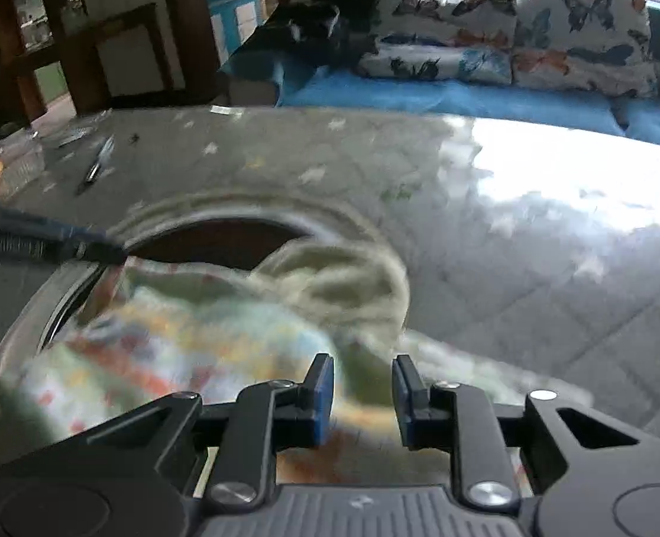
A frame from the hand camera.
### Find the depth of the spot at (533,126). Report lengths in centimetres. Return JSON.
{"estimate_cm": 43.2}

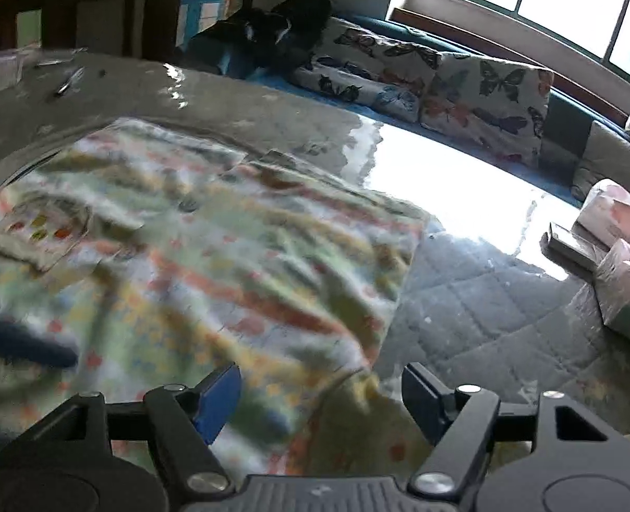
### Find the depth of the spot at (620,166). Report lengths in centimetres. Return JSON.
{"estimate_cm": 142.1}

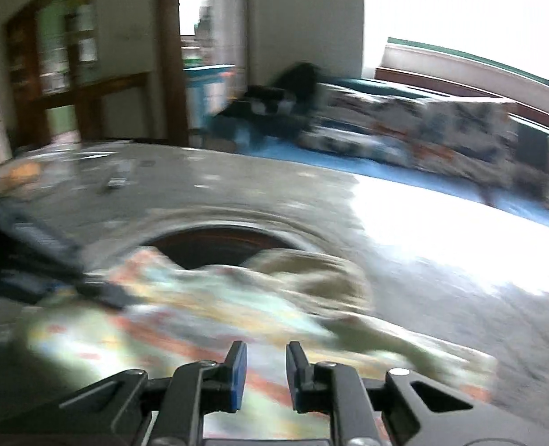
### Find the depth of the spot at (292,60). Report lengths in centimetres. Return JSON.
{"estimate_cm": 200.6}

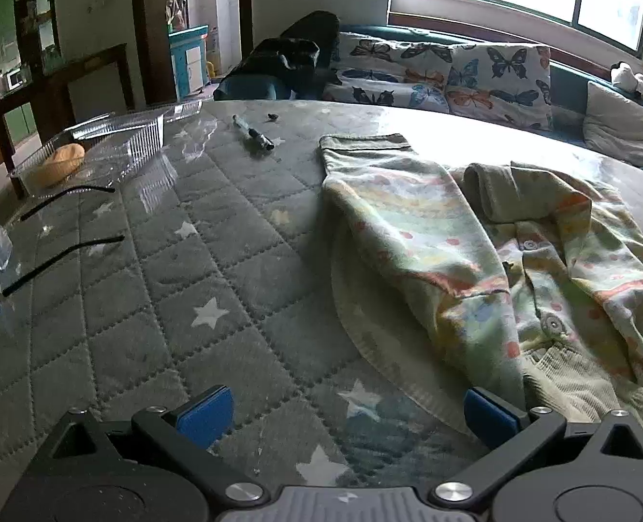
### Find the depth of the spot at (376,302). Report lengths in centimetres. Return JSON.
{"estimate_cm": 20.9}

